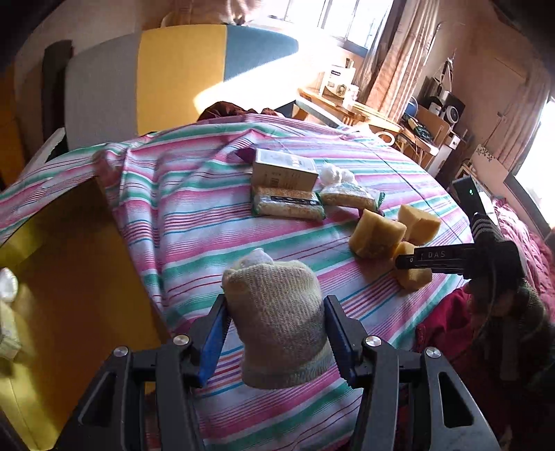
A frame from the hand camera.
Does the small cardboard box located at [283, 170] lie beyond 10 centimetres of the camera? yes
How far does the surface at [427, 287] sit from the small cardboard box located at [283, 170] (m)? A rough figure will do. It comes to 0.29 metres.
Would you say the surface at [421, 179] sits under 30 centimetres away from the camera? no
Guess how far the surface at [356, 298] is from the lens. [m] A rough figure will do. The surface at [356, 298] sits about 0.23 metres away.
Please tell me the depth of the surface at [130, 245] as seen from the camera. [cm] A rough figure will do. Around 21 centimetres.
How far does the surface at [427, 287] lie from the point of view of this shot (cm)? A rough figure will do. Somewhere near 27 centimetres.
